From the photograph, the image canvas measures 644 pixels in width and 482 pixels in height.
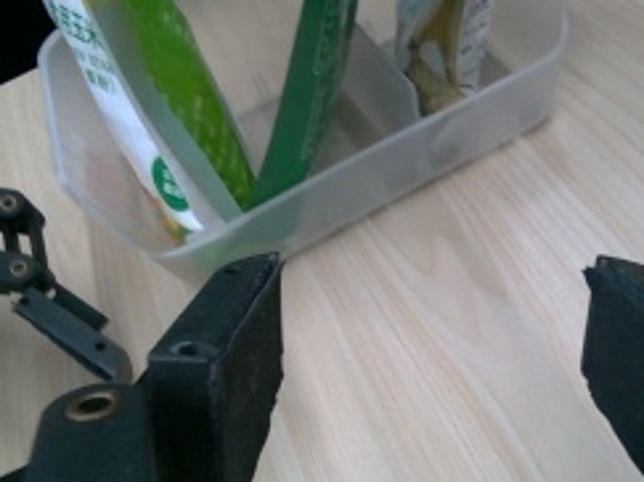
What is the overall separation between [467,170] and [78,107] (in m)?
0.199

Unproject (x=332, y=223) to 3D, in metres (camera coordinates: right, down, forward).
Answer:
(0.006, -0.009, 0.289)

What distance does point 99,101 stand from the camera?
264 millimetres

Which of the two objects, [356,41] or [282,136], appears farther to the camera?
[356,41]

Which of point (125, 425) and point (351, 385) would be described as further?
point (351, 385)

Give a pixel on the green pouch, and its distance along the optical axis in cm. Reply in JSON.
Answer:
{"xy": [324, 54], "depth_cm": 21.0}

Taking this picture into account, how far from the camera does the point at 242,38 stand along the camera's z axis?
344 mm

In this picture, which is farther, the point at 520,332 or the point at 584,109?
the point at 584,109

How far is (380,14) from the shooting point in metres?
0.367

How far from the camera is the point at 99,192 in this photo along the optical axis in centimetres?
26.7

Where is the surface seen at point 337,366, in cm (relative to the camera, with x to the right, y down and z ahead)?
(0.8, 5.6, 25.8)

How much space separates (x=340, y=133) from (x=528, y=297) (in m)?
0.150

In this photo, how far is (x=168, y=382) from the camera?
70 millimetres

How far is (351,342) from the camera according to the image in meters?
0.263

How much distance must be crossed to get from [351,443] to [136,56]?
0.177 m

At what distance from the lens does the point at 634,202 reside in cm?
25.6

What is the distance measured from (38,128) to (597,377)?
438mm

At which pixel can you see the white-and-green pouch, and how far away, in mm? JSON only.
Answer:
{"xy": [117, 80], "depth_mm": 243}

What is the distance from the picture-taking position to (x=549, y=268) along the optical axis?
25.1 centimetres
